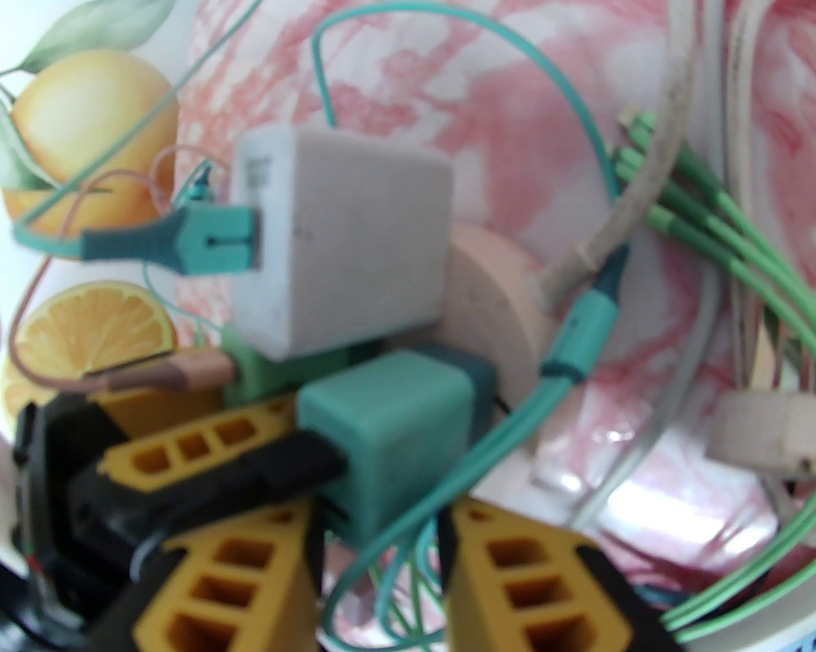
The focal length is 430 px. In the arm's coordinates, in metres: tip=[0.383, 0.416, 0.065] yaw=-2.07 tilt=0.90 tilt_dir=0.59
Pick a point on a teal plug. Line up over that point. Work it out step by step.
Teal plug: at (388, 433)
Spot straight below the gripper: (392, 519)
Offset right in the image ≈ 0.007 m
Offset up in the image ≈ 0.027 m
Image right, in the arm's axes = (cos(yaw), sin(yaw)) = (cos(-2.07), sin(-2.07)) = (-0.479, -0.878)
Image up, in the arm's axes = (-sin(yaw), cos(yaw)) = (0.878, -0.479)
Move = offset right * image right + offset up * image up = 0.007 * (-0.479, -0.878) + 0.027 * (0.878, -0.479) = (0.020, -0.019) m
Target = tip + move = (0.383, 0.416) + (0.020, -0.019) = (0.403, 0.397) m
Length of the move = sqrt(0.020^2 + (-0.019)^2) = 0.028 m
Lined up to begin with (within 0.02 m)? 0.028 >= 0.02, so no
